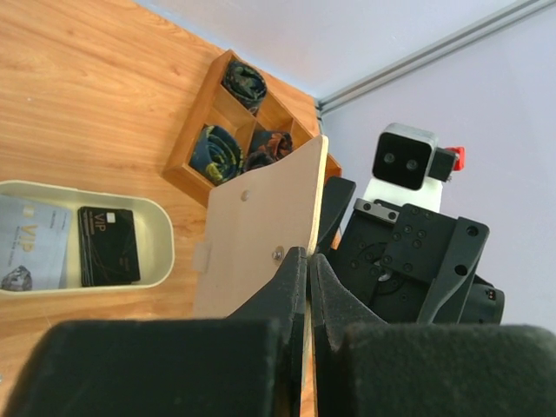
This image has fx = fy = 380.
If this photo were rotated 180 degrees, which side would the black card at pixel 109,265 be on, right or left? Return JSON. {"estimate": "right"}
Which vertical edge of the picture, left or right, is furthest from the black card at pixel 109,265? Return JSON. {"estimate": "right"}
